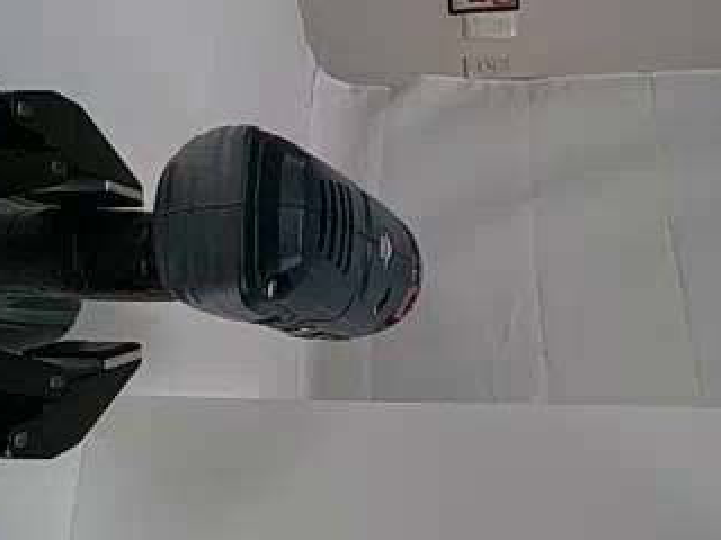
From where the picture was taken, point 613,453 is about 23.5 cm away.
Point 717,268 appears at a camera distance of 84.0 cm.
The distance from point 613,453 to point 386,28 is 120.1 cm.
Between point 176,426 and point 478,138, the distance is 83.8 cm.
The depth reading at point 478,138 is 94.8 cm.
